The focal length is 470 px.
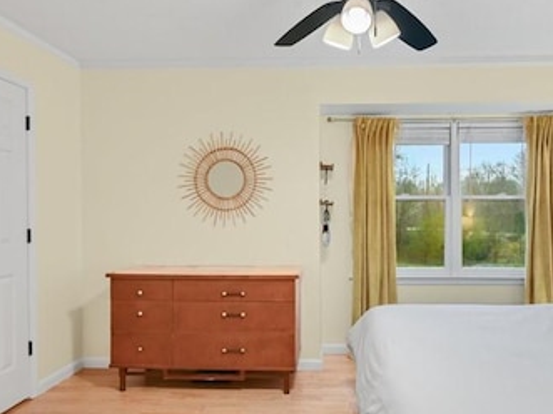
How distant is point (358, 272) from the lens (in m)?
4.08

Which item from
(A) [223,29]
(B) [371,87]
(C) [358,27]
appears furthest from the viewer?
(B) [371,87]

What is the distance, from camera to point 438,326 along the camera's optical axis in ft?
7.52

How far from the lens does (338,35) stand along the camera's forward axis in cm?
223

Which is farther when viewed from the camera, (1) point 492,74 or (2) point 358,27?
(1) point 492,74

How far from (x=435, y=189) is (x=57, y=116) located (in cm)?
325

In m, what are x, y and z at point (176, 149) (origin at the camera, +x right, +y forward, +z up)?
(-0.80, 3.90, 0.47)

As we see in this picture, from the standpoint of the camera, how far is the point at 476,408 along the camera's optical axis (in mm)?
1339

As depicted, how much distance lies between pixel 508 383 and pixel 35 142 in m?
3.30

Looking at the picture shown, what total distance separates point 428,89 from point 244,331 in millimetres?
2365

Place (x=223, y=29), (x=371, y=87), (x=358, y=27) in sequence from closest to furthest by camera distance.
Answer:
(x=358, y=27)
(x=223, y=29)
(x=371, y=87)

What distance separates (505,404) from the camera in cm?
135

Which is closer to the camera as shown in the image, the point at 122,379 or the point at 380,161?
the point at 122,379

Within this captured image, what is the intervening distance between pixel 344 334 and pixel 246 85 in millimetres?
2345

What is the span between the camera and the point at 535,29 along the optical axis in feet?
9.84

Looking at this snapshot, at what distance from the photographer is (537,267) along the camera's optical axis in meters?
3.85

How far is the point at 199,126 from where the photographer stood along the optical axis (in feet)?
12.7

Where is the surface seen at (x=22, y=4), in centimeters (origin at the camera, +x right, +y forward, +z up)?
(-148, 290, 119)

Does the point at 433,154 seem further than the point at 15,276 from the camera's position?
Yes

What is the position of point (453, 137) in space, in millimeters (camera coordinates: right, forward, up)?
(1659, 4211, 643)

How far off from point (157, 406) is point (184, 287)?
779 millimetres

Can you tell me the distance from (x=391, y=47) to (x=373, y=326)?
2.06 meters

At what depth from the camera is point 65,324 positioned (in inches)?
148
